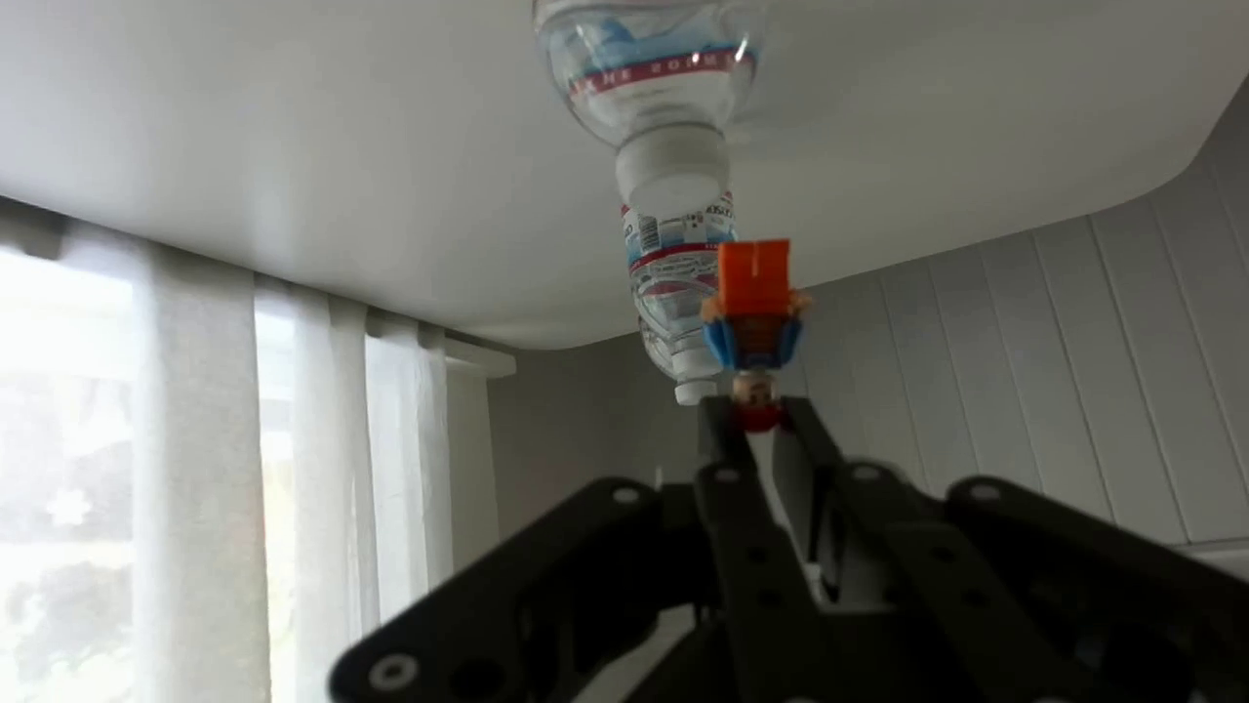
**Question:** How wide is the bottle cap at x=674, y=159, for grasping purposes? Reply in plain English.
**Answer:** The width across the bottle cap at x=674, y=159 works out to 1.1 inches.

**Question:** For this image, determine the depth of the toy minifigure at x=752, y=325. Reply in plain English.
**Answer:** In camera coordinates, the toy minifigure at x=752, y=325 has a depth of 6.3 inches.

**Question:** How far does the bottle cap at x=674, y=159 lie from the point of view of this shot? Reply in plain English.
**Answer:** The bottle cap at x=674, y=159 is at a depth of 6.7 inches.

